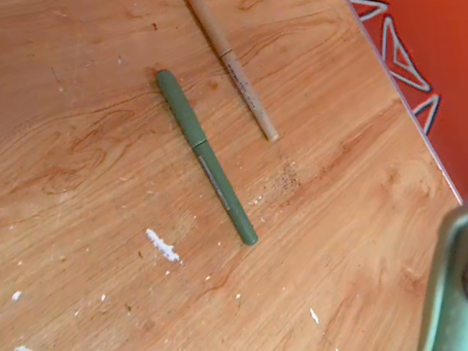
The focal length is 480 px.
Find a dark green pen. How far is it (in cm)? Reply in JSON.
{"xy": [170, 85], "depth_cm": 35.5}
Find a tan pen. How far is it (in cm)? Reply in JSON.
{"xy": [198, 10], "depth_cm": 40.9}
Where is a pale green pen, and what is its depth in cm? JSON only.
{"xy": [453, 318], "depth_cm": 14.0}
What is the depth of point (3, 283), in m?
0.253
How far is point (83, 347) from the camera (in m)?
0.267
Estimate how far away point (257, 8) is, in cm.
47.1
